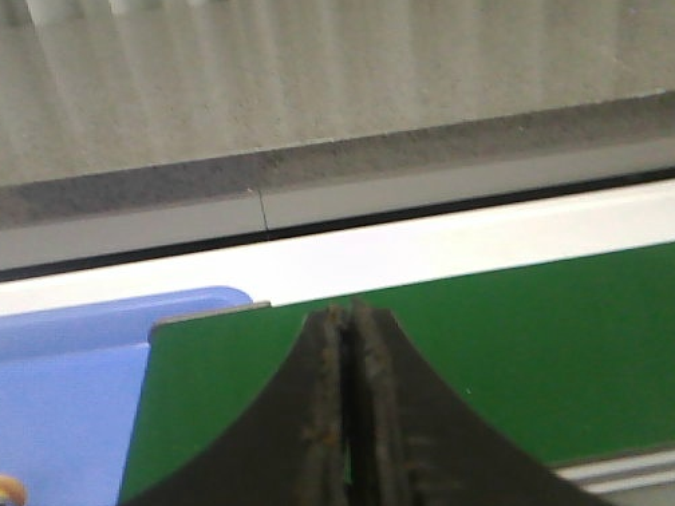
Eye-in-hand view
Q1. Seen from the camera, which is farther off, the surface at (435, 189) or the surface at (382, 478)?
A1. The surface at (435, 189)

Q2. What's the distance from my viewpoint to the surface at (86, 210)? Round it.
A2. About 58 cm

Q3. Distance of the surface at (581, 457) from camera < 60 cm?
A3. Yes

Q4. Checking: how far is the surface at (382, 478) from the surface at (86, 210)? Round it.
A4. About 55 cm

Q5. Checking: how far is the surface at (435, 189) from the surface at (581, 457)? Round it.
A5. About 34 cm

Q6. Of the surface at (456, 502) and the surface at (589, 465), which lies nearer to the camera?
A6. The surface at (456, 502)

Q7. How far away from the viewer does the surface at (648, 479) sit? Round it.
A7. About 31 cm

